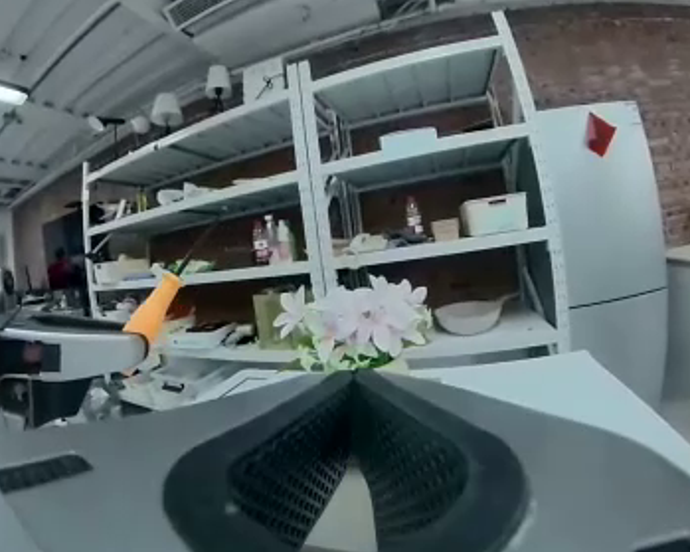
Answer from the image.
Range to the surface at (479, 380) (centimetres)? 53.9
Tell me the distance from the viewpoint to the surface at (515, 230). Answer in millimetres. 1058
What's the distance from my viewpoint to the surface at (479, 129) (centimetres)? 104.0
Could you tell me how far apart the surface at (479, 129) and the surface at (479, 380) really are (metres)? 0.973
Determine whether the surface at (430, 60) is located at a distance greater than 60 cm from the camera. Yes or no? yes
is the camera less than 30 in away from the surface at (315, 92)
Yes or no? no
